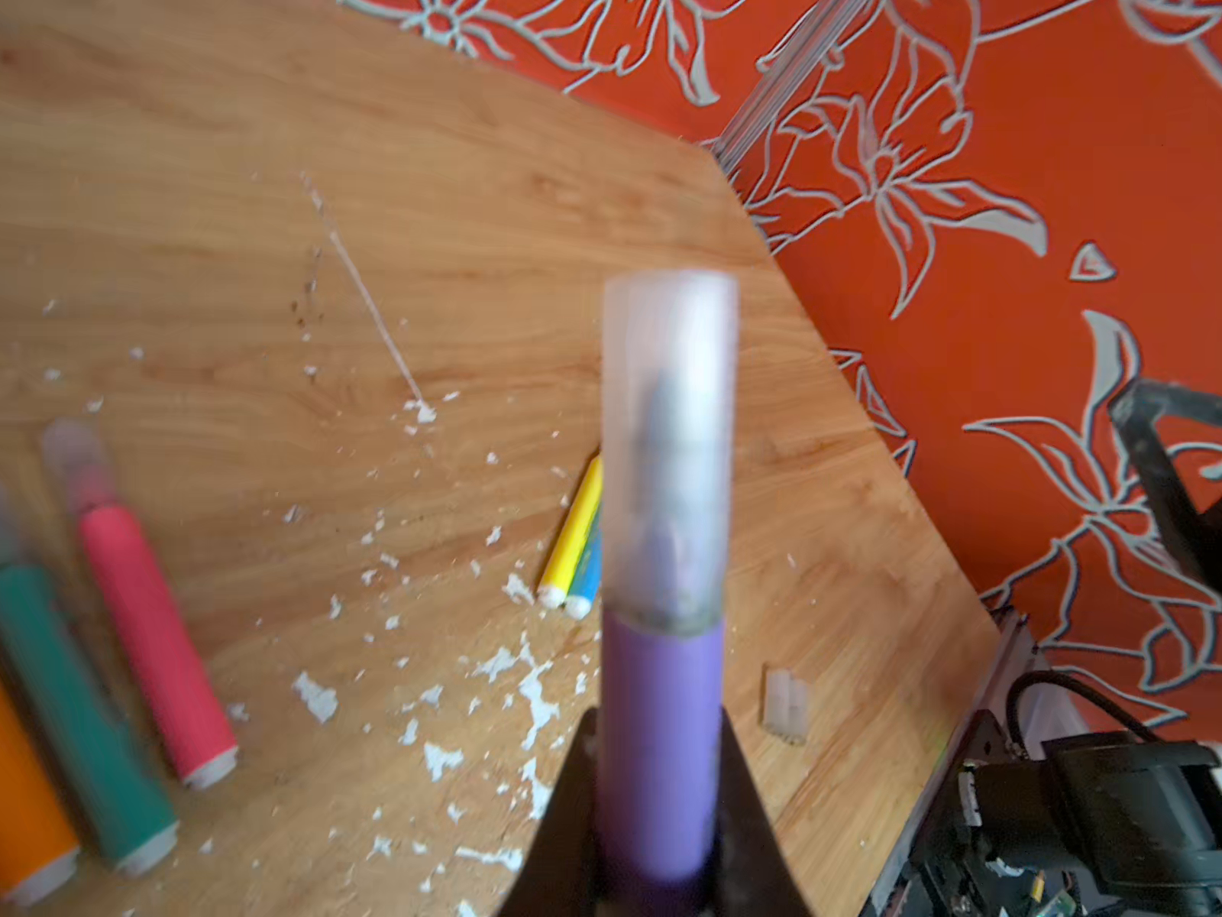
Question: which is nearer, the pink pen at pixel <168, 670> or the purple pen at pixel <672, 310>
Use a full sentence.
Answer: Weighing the pink pen at pixel <168, 670> against the purple pen at pixel <672, 310> for camera distance, the nearer is the purple pen.

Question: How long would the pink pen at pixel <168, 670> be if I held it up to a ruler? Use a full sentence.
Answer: Tip to tip, the pink pen at pixel <168, 670> measures about 142 mm.

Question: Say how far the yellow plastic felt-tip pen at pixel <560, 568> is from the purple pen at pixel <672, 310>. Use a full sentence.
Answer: Measured point to point, the yellow plastic felt-tip pen at pixel <560, 568> and the purple pen at pixel <672, 310> are 248 mm apart.

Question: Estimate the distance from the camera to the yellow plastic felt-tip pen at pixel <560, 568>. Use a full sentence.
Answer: In this image, the depth of the yellow plastic felt-tip pen at pixel <560, 568> is roughly 283 mm.

